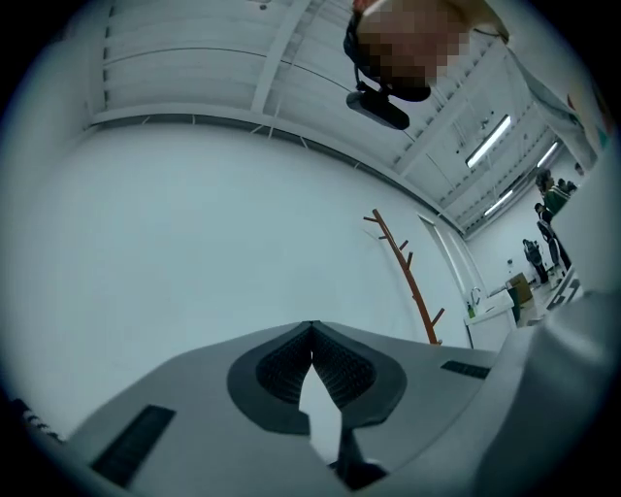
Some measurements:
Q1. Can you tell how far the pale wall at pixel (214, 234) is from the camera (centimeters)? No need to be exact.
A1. 51 centimeters.

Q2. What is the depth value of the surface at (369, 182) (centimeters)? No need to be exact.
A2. 157 centimeters.

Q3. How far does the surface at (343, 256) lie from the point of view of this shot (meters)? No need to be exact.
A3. 0.71 meters.

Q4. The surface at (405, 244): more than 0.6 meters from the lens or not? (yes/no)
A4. Yes.

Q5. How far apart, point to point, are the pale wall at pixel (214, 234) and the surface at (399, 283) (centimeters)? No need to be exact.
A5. 97 centimeters.

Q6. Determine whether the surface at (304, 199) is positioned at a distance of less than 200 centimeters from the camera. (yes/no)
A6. Yes.

